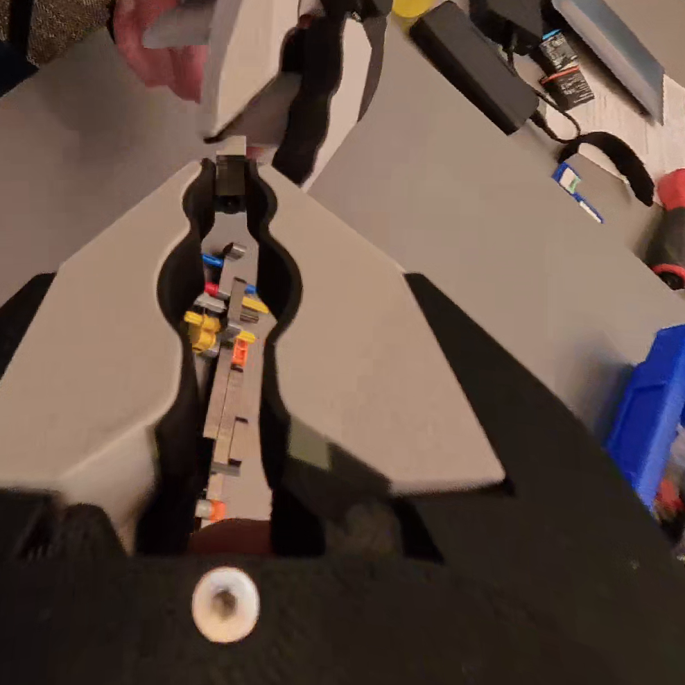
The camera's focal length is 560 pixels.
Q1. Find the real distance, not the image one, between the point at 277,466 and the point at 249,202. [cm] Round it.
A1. Around 6 cm.

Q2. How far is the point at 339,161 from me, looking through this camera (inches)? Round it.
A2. About 15 in.

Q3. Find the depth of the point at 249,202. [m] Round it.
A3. It's about 0.12 m away.

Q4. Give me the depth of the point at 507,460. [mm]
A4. Depth: 76 mm.

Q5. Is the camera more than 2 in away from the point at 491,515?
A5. Yep

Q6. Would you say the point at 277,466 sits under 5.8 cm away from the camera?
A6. Nope

